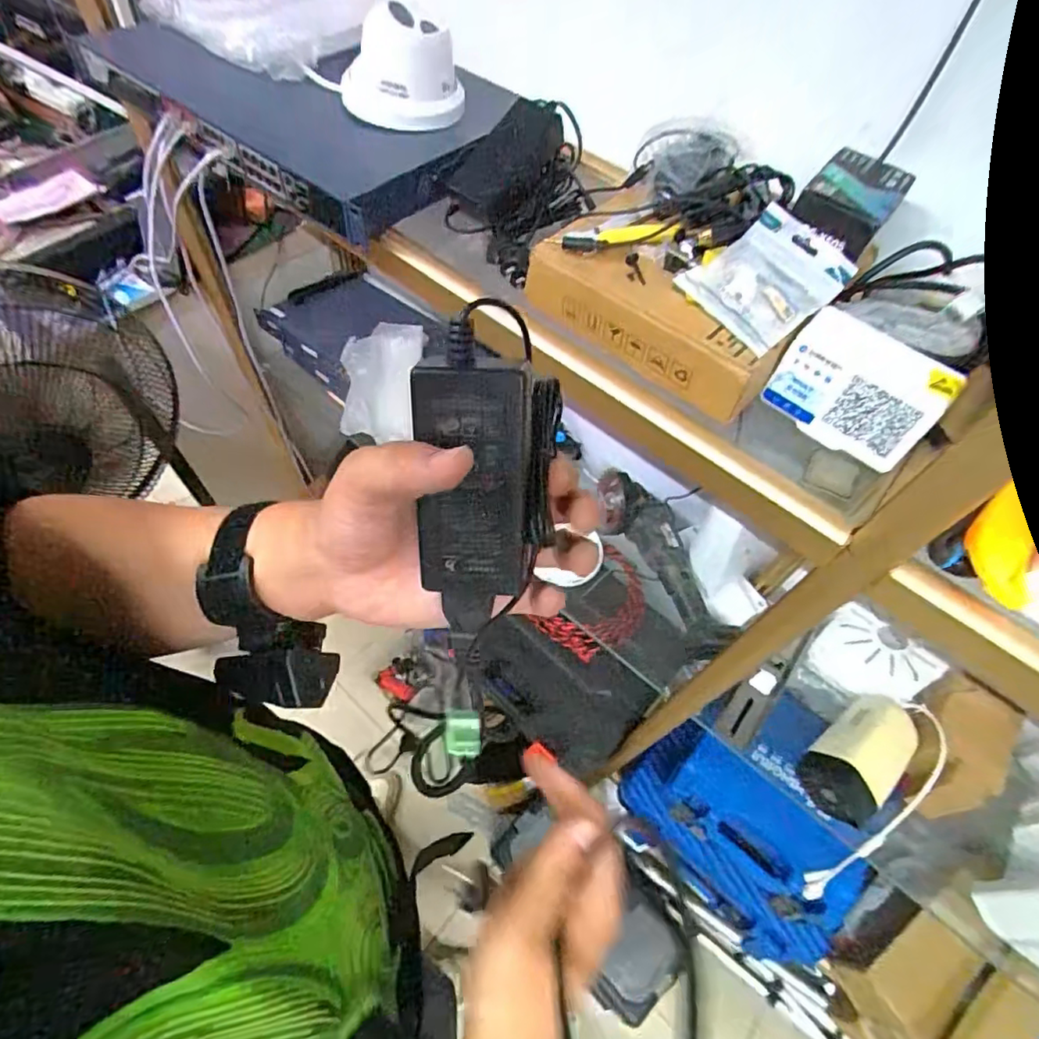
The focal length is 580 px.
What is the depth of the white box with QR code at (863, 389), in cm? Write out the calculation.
Edge pixels: (786, 350), (932, 429)
True size ≈ 12.6 cm
Apparent size = √((932 - 786)² + (429 - 350)²) = 166 px
Depth = focal length · true size / apparent size = 580 · 12.6 / 166 = 44.0 cm
